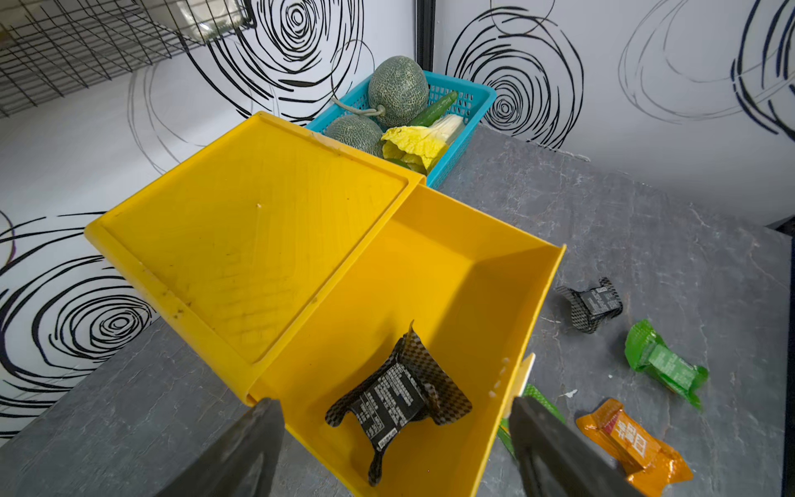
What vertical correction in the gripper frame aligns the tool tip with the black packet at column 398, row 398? down: 0.078m
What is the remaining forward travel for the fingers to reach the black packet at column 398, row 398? 0.062m
